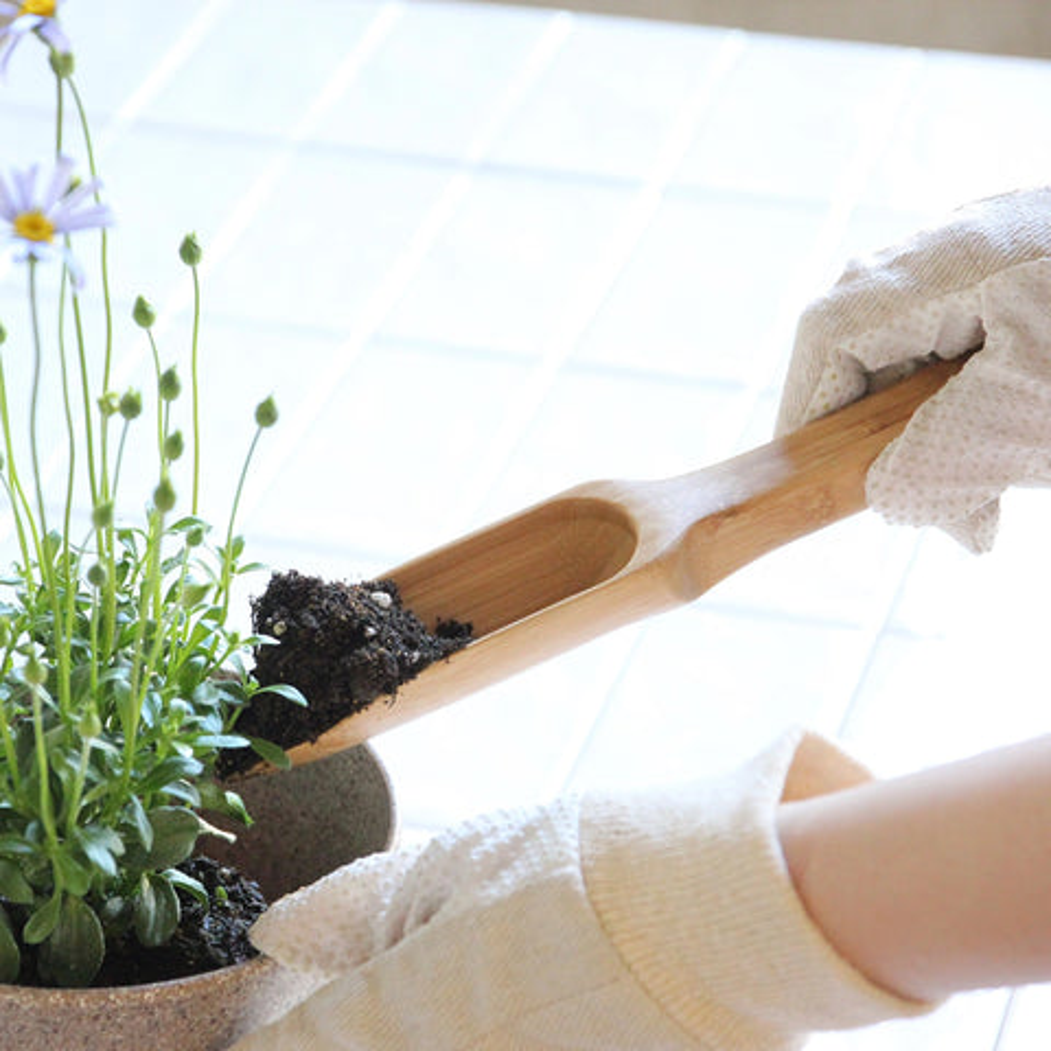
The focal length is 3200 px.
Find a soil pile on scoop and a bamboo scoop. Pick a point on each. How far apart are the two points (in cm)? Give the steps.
Soil pile on scoop: pixel (336, 653), depth ≈ 92.2 cm
Bamboo scoop: pixel (625, 550), depth ≈ 96.9 cm
Difference across the image ≈ 9.0 cm
Depth difference = 96.9 − 92.2 = 4.7 cm
Straight-line distance = √(difference across the image² + depth difference²) = √(9.0² + 4.7²) = 10.2 cm
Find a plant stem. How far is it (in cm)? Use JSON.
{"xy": [42, 504], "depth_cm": 80.4}
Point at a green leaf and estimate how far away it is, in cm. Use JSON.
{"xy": [73, 946], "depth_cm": 83.8}
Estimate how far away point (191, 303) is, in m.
1.44
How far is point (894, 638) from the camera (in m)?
1.21
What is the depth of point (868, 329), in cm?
98.4
